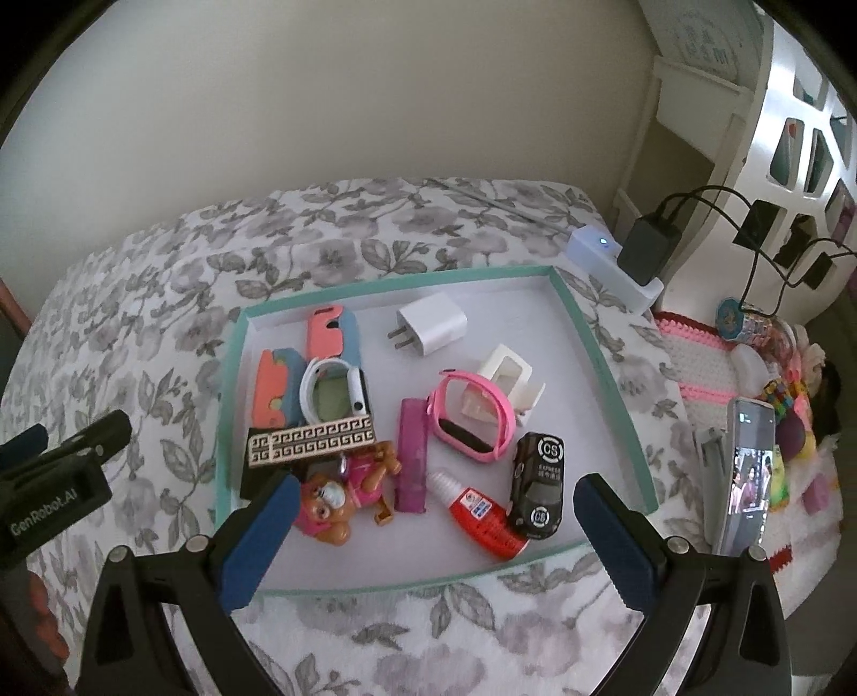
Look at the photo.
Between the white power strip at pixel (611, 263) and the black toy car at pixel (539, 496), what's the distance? Around 255mm
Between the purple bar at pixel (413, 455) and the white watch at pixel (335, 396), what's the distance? Around 70mm
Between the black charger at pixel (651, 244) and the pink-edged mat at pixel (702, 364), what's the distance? Around 155mm
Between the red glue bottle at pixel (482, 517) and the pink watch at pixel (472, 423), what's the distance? Around 72mm
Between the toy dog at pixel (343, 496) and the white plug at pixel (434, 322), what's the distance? Around 141mm
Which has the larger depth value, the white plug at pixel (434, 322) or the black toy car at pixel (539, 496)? The white plug
